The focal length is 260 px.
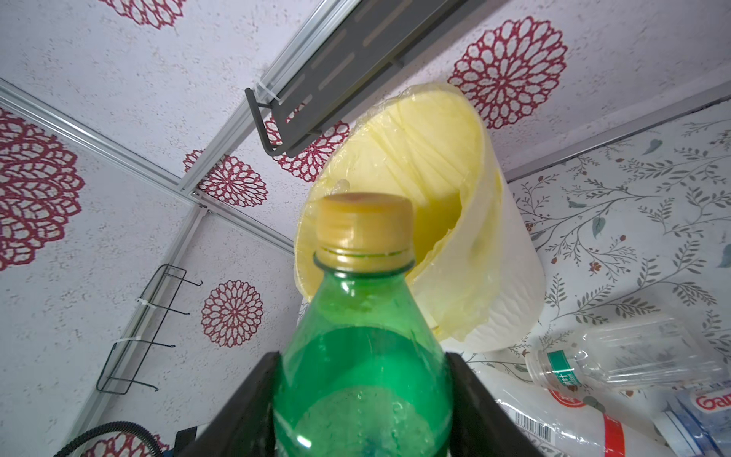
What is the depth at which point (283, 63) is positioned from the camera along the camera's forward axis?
1.289 feet

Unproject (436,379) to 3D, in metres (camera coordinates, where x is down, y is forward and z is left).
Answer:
(0.043, 0.075, -0.021)

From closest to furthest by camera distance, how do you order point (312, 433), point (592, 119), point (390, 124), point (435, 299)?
point (312, 433) < point (435, 299) < point (390, 124) < point (592, 119)

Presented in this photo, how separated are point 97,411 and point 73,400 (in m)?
0.045

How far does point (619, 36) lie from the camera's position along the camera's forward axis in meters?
0.350

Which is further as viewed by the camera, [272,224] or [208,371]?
[272,224]

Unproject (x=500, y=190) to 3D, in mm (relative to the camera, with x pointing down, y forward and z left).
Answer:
(-26, 226, -121)

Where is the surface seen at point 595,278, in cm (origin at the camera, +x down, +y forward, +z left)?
(7.3, 35.4, -32.3)

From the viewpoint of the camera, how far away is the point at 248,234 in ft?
2.700

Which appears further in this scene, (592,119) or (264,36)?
(592,119)

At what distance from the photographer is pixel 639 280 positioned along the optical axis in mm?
325

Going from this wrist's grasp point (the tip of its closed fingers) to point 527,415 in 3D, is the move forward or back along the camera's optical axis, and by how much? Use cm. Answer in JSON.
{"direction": "forward", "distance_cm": 20.2}

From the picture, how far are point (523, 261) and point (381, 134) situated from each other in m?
0.243

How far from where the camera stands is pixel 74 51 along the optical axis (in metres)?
0.439

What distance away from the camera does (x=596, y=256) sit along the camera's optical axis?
365mm

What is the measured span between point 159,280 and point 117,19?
0.479 metres

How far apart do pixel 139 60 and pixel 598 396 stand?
82.1 cm

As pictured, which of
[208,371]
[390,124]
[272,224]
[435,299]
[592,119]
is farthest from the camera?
[272,224]

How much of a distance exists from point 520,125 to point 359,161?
1.030 ft

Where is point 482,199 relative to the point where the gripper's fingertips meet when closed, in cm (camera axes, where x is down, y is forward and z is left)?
(-6.7, 10.1, -9.2)

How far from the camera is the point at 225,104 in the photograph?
1.619 feet

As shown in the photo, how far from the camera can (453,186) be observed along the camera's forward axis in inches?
16.66

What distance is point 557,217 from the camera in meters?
0.422

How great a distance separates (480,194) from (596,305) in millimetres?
297

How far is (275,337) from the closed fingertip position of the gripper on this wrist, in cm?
80.2

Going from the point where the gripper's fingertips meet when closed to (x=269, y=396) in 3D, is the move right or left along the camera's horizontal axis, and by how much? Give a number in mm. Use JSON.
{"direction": "left", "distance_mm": 28}

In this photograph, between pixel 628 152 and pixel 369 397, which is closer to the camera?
pixel 369 397
